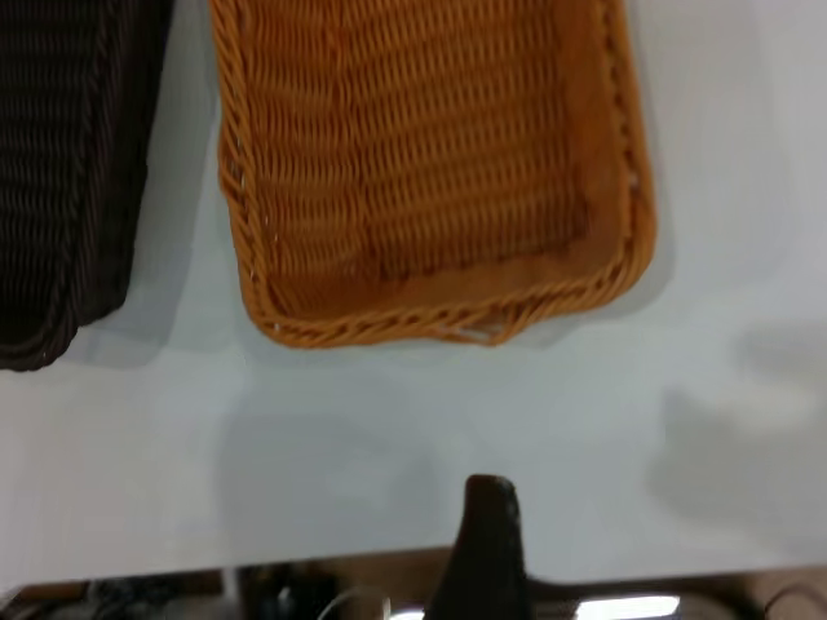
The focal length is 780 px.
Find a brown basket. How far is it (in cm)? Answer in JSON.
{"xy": [427, 168], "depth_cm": 44.9}
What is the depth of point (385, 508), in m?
0.456
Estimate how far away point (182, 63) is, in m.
0.517
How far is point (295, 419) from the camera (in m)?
0.478
